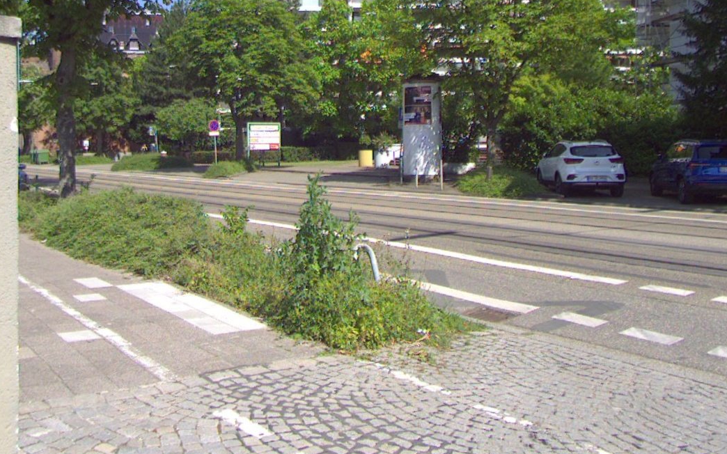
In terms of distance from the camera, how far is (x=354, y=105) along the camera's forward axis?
158ft

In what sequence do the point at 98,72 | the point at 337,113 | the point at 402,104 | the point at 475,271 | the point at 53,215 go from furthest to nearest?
the point at 98,72, the point at 337,113, the point at 402,104, the point at 53,215, the point at 475,271

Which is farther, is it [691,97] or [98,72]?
[98,72]

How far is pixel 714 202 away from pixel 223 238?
14017 millimetres

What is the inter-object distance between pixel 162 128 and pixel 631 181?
131 ft

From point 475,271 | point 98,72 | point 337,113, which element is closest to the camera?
point 475,271

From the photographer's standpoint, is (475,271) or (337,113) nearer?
(475,271)

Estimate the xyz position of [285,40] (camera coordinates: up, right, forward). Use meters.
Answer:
(10.63, -4.63, 39.72)

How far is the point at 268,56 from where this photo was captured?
36.8 m

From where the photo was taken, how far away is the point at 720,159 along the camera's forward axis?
61.0 feet

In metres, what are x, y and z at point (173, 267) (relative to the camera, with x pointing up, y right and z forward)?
(-0.48, -2.29, 8.05)

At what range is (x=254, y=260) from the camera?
7.75 meters

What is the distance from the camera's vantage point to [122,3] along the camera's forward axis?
1312cm

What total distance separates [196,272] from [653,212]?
37.3ft

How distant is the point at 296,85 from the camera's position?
128 ft

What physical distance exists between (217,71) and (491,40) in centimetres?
1756

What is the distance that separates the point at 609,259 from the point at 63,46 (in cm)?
1083

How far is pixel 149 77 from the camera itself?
68250 mm

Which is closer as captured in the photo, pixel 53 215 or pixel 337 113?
pixel 53 215

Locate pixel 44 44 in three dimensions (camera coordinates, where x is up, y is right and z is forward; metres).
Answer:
(3.61, -6.60, 13.20)

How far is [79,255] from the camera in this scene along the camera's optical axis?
30.0ft

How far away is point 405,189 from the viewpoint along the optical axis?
22.8 meters

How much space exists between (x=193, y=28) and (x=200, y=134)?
2588 centimetres
